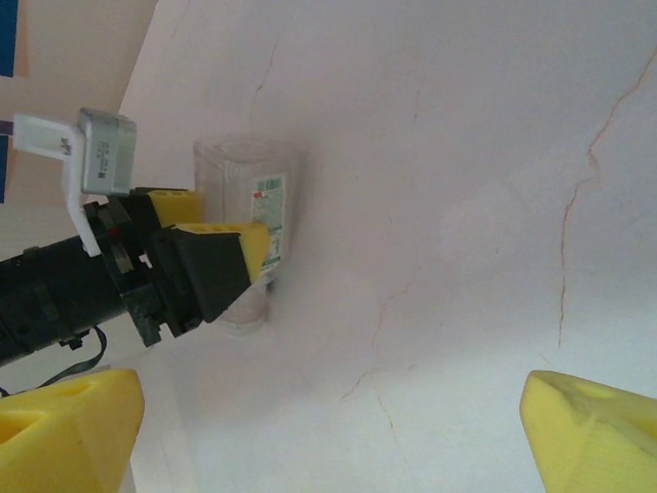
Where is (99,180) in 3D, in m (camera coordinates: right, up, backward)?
(-0.123, 0.036, -0.216)

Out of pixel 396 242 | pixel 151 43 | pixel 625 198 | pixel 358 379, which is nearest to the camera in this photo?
pixel 625 198

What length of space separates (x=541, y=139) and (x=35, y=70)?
618mm

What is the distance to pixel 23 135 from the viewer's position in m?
0.20

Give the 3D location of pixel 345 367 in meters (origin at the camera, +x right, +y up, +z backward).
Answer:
(0.013, -0.086, -0.287)

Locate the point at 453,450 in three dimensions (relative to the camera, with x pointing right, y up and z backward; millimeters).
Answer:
(72, -115, -227)

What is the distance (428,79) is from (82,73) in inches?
21.04

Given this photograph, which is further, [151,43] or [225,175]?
[151,43]

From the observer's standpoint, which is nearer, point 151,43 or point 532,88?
point 532,88

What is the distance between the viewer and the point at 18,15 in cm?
45.9

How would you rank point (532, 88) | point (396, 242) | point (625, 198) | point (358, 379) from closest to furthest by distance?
point (625, 198) < point (532, 88) < point (396, 242) < point (358, 379)

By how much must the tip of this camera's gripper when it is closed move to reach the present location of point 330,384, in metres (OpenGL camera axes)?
(0.001, -0.069, -0.207)

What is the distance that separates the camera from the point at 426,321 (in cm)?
23.4

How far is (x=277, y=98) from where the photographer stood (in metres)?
0.32

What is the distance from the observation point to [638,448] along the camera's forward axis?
0.199 ft

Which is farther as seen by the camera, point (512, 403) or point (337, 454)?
point (337, 454)

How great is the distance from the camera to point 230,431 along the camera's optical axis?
42.3 centimetres

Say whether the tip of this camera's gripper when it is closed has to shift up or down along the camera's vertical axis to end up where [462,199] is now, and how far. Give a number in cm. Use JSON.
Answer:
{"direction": "up", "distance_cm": 5.8}

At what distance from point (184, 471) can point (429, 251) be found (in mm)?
488

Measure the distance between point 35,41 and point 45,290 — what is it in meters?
0.43

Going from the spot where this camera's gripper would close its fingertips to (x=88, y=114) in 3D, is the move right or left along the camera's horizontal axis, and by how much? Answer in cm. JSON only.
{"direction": "left", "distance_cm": 12.4}

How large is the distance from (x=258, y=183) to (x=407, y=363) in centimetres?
14.6

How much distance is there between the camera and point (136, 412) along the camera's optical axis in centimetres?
9.3

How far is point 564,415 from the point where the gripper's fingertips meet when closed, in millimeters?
48

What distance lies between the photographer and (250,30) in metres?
0.34

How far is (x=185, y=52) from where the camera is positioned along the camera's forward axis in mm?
432

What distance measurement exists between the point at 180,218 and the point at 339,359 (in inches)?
6.21
